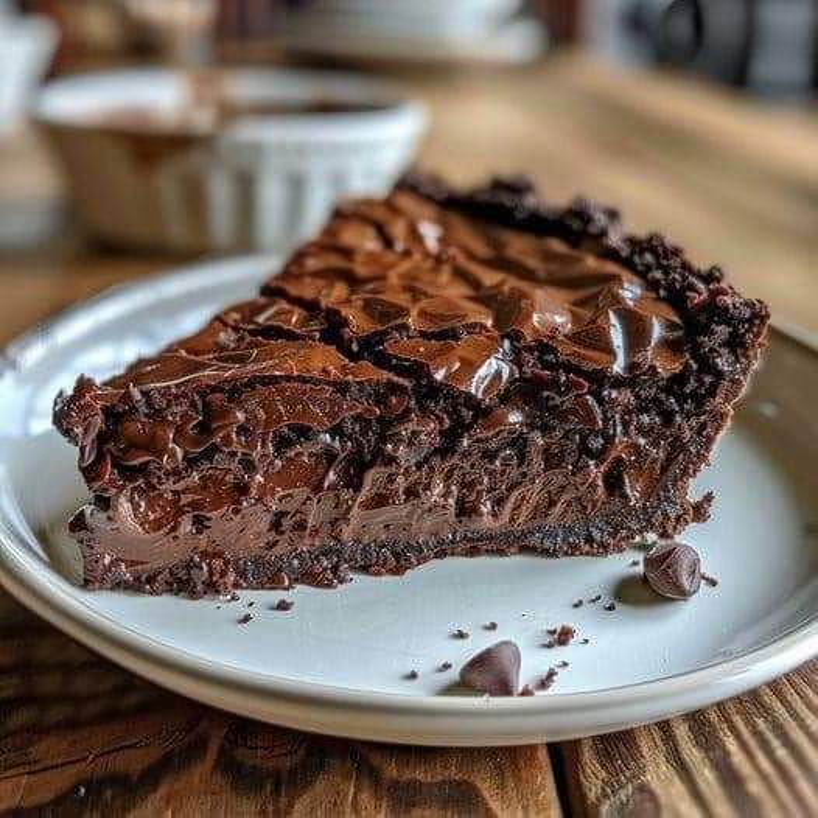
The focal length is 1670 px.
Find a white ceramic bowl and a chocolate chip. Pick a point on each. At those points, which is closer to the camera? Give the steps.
White ceramic bowl: pixel (226, 162), depth: about 49.5 cm
Chocolate chip: pixel (493, 669), depth: about 30.8 cm
Compare the depths: 30.8 < 49.5
Answer: chocolate chip
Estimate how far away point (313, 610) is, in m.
0.332
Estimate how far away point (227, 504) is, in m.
0.345
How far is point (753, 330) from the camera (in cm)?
35.3
